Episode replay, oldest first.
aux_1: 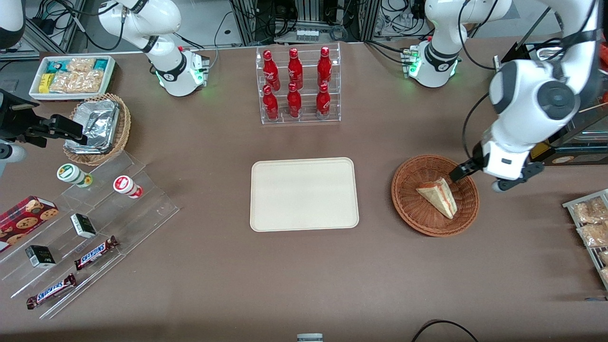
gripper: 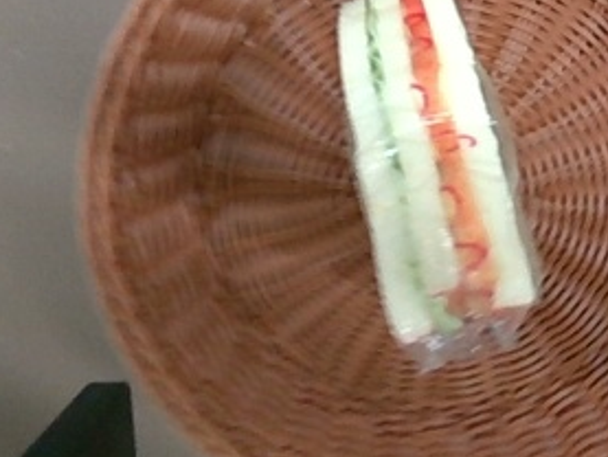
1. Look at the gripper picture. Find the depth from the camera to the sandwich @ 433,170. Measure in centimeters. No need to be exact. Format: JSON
{"answer_cm": 27}
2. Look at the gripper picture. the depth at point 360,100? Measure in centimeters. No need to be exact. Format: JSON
{"answer_cm": 30}
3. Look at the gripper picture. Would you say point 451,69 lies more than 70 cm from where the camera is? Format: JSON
{"answer": false}
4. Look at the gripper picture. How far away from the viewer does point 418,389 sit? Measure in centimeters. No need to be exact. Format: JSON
{"answer_cm": 40}
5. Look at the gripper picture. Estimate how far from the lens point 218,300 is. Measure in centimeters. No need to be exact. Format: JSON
{"answer_cm": 40}
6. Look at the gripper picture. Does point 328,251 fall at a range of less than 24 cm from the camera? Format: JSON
{"answer": false}
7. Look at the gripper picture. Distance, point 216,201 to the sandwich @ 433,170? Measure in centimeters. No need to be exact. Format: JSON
{"answer_cm": 14}
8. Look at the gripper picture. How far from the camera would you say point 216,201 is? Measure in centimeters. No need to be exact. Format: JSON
{"answer_cm": 39}
